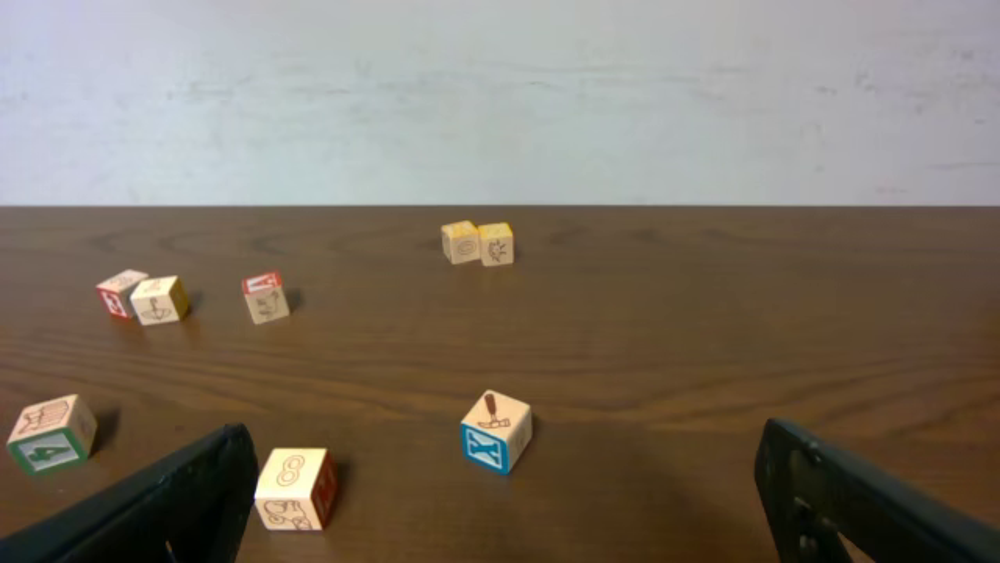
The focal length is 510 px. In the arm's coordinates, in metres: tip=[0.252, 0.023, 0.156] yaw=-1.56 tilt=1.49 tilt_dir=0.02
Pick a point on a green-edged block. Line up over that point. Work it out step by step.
Green-edged block: pixel (47, 452)
Going straight down, the gripper lands: below the picture
Gap right in the picture ≈ -0.271 m
Gap up in the picture ≈ 0.136 m
Picture right, in the arm's axes = (cos(yaw), sin(yaw)) = (cos(-1.56), sin(-1.56)) = (0.011, -1.000)
Picture up, in the arm's axes = (-sin(yaw), cos(yaw)) = (1.000, 0.011)
Move = gap right * picture right + gap up * picture up = -0.271 * (0.011, -1.000) + 0.136 * (1.000, 0.011) = (0.133, 0.272) m
New position = tip + move = (0.252, 0.023) + (0.133, 0.272) = (0.385, 0.295) m
Distance to move = sqrt(0.133^2 + 0.272^2) = 0.303 m
Lined up to begin with (within 0.02 m)? 0.303 >= 0.02, so no
